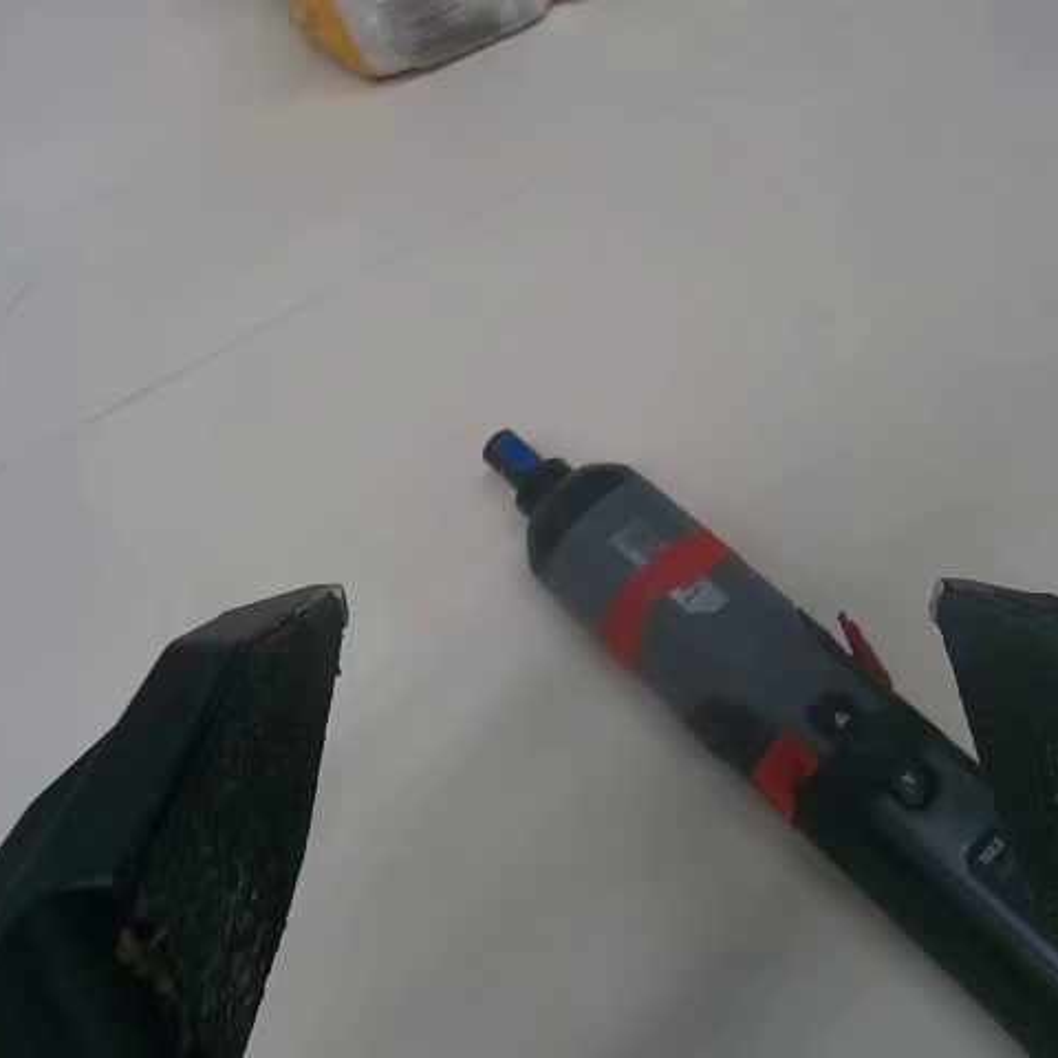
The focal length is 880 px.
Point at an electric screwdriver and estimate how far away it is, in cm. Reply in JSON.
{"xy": [843, 759], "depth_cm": 15.1}
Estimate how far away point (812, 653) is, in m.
0.163
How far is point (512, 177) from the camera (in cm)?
27.6
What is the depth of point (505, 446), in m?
0.204
